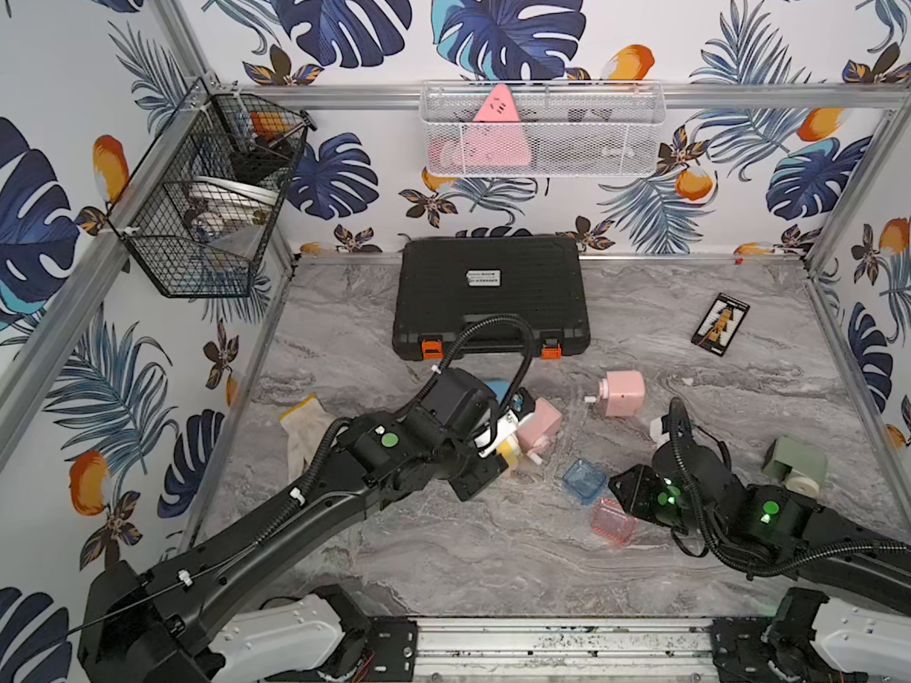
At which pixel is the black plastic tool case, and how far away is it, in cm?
(527, 291), 107.8 cm
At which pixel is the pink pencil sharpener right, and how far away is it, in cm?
(623, 393), 93.8 cm
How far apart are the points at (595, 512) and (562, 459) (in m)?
0.101
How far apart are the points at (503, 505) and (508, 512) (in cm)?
1.5
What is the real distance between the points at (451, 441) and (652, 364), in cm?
55.6
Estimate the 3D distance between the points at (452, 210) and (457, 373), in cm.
66.8
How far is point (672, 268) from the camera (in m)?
1.238
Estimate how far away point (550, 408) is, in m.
0.951
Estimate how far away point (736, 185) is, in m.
1.128
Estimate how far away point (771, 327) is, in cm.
113.8
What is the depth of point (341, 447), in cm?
52.3
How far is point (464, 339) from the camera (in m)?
0.588
